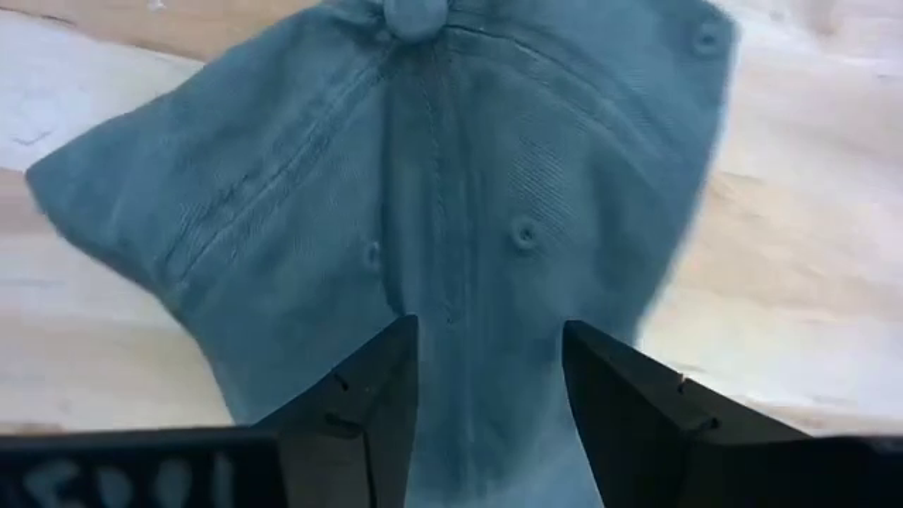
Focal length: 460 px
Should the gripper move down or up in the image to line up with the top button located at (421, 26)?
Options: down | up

up

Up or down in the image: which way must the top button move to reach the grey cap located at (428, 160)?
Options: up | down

down

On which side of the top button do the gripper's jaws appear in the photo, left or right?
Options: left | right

right

